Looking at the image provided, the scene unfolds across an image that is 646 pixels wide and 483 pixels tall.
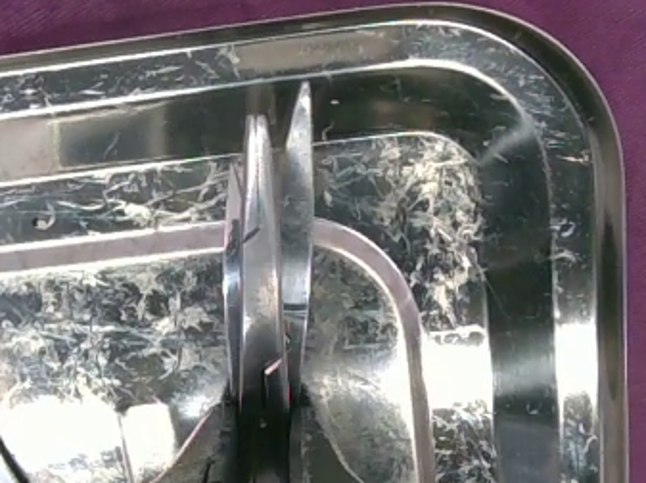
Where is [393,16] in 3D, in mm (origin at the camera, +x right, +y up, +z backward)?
(12, 39, -132)

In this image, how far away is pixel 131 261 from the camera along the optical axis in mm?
143

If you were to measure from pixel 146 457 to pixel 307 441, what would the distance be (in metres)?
0.049

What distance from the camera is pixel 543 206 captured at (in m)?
0.139

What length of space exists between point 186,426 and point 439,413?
0.051 meters

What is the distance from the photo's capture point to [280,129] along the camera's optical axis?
13.6 centimetres

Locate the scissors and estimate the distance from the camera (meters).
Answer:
(271,267), 0.129 meters

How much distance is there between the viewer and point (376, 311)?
145 millimetres

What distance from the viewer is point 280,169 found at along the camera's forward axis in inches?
5.23

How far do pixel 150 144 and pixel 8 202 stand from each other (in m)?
0.030

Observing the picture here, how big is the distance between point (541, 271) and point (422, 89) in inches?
1.62

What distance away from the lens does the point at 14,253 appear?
14.3 cm

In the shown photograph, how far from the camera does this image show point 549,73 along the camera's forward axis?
134 millimetres

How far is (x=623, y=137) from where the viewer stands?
0.139 metres

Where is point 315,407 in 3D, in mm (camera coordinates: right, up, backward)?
(-2, -32, -142)
